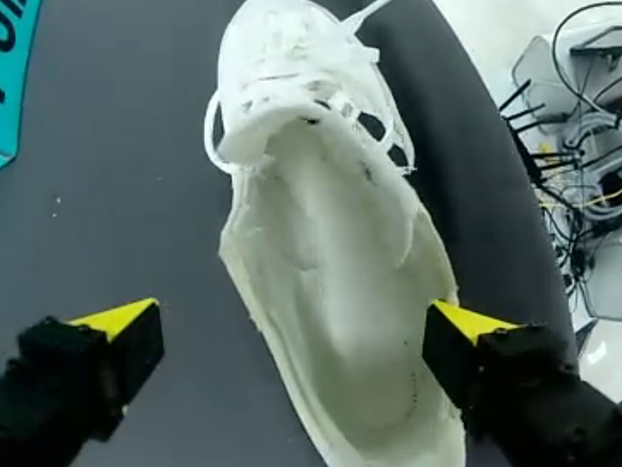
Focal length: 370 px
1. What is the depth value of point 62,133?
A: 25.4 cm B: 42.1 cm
A: 25.4 cm
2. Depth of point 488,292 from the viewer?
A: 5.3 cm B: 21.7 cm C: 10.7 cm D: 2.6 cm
B: 21.7 cm
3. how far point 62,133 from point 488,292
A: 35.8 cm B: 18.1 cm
A: 35.8 cm
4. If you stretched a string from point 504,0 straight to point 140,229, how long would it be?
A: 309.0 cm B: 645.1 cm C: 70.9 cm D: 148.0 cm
D: 148.0 cm
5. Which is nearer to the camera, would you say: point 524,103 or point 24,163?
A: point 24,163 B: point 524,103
A: point 24,163
